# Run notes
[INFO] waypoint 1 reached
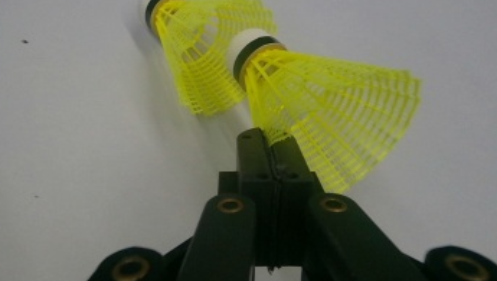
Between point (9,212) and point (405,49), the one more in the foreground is point (9,212).
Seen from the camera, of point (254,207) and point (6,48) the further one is point (6,48).
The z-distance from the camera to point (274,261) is 0.084 meters.
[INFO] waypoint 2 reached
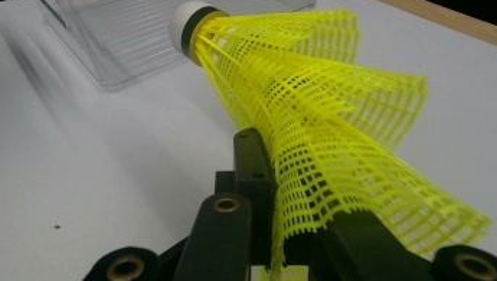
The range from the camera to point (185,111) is 0.226 meters.
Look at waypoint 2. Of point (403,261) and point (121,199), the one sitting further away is point (121,199).
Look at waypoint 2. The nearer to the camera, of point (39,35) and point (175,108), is point (175,108).
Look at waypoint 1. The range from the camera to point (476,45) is 0.248 meters.
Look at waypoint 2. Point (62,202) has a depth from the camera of 0.171 meters.
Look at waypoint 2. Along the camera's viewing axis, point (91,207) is 0.171 meters out.
